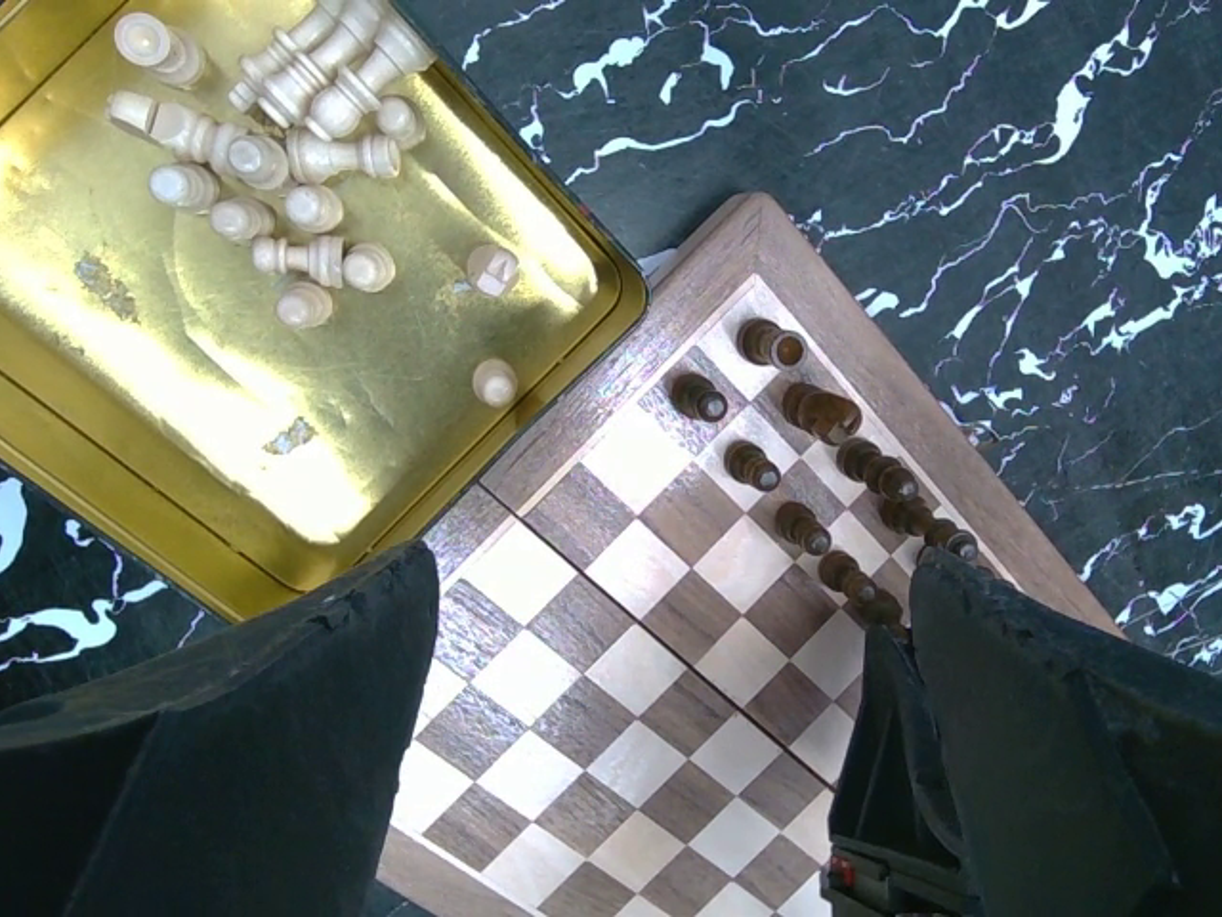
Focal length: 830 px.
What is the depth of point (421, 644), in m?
0.139
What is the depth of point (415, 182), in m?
0.277
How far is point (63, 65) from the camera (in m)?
0.243
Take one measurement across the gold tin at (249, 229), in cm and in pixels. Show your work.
Real size ≈ 16.8 cm
Endpoints: (9, 463), (433, 52)
Size in the image = √((433 - 9)² + (463 - 52)²) = 591 px
